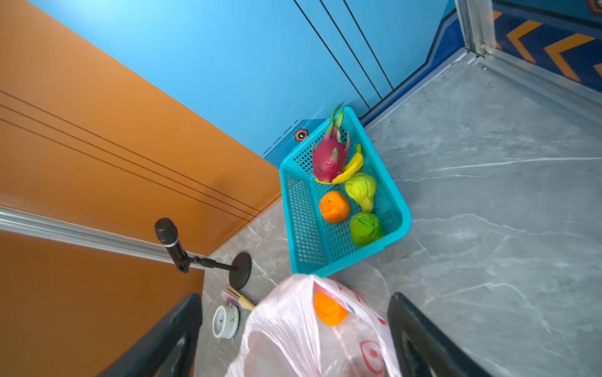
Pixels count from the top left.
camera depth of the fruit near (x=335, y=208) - 51.0cm
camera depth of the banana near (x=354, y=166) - 54.6cm
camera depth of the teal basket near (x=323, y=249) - 53.5cm
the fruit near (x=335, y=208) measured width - 7.4cm
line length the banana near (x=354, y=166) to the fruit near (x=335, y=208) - 11.8cm
